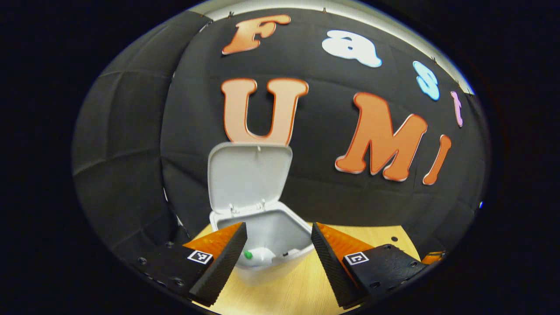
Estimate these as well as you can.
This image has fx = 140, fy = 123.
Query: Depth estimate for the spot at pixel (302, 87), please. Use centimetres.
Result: roughly 37.1cm
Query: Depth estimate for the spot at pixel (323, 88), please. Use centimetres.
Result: roughly 36.3cm
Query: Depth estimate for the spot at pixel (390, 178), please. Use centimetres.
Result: roughly 42.3cm
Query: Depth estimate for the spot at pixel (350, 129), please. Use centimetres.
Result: roughly 39.6cm
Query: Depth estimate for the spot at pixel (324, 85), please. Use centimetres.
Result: roughly 35.8cm
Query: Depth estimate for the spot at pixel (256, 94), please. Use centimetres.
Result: roughly 41.5cm
